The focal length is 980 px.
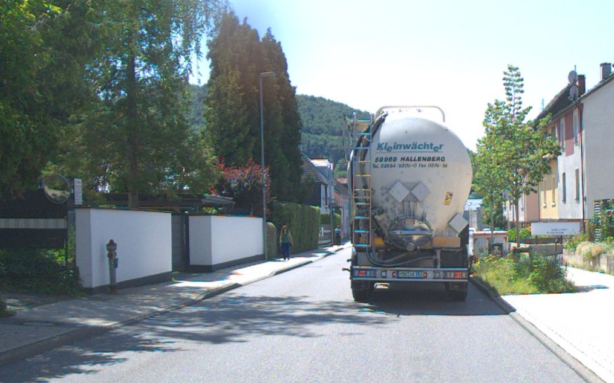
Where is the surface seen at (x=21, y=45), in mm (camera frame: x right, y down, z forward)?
(-3857, -1882, 13964)

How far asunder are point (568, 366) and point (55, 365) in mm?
5838

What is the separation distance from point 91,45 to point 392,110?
276 inches

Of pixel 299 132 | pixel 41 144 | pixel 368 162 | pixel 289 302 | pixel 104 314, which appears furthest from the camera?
pixel 299 132

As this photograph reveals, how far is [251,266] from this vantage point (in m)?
38.2

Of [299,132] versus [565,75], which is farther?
[299,132]

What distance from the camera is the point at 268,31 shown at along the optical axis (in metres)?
65.8

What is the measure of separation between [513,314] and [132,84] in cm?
1847

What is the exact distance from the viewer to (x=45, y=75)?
15.1 meters

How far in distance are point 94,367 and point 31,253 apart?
11395mm

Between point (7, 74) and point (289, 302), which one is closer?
point (7, 74)

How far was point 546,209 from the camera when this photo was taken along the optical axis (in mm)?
59839

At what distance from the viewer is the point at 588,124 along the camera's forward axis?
45649 mm

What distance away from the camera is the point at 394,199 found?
61.4ft

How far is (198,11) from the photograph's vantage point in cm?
2485

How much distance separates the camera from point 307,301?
68.4ft

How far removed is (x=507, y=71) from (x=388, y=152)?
7.23 m

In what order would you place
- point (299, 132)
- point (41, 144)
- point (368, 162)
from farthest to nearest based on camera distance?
point (299, 132) > point (368, 162) > point (41, 144)

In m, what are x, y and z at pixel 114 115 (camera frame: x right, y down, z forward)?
(-6.24, -2.37, 33.12)

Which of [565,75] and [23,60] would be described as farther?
[565,75]

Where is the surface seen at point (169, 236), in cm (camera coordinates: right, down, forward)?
(-381, 120, 2789)

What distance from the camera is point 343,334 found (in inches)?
565

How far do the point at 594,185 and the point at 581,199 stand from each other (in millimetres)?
1724
